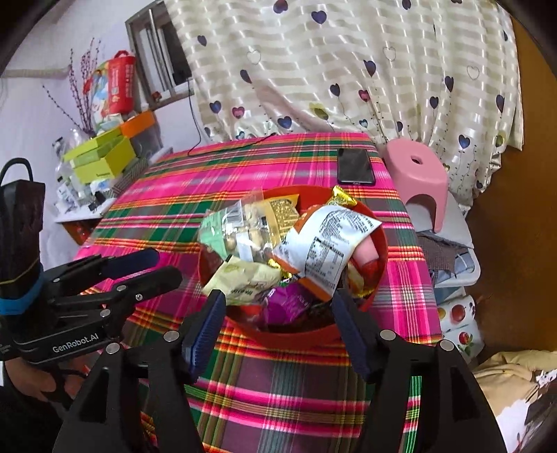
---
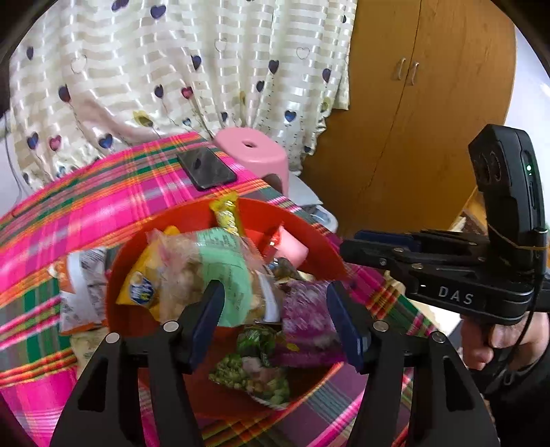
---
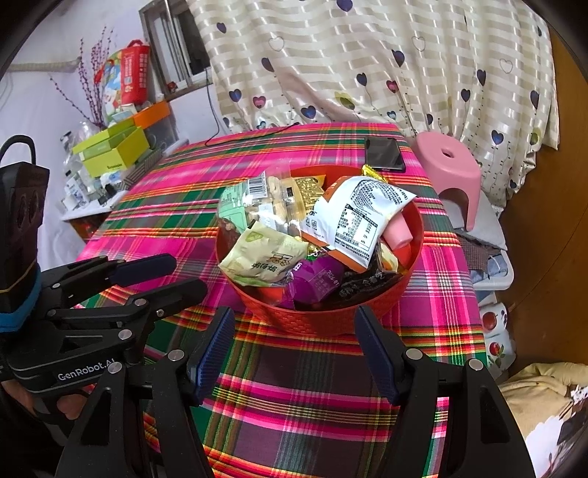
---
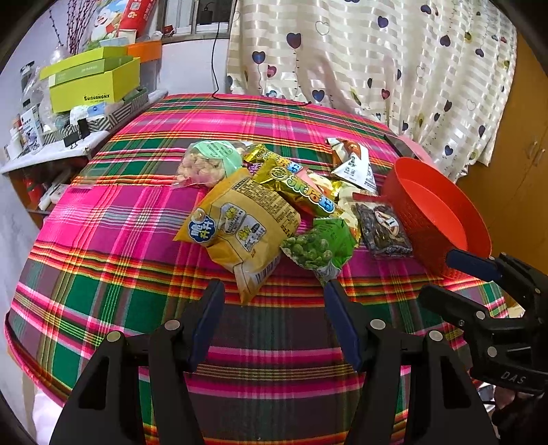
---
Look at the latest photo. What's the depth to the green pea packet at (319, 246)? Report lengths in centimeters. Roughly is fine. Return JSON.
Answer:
{"estimate_cm": 17}
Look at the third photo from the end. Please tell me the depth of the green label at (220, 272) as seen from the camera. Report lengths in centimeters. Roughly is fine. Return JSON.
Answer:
{"estimate_cm": 13}
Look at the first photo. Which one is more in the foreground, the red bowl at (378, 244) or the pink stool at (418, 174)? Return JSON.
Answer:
{"estimate": "red bowl"}
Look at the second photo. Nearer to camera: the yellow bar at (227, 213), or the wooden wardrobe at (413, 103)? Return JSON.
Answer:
{"estimate": "yellow bar"}
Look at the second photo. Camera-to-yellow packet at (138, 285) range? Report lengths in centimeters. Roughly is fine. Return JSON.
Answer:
{"estimate_cm": 15}
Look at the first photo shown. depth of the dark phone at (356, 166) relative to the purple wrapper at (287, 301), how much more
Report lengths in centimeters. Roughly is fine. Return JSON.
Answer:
{"estimate_cm": 23}
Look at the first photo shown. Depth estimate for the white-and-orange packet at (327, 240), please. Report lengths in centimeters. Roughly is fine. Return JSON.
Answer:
{"estimate_cm": 18}
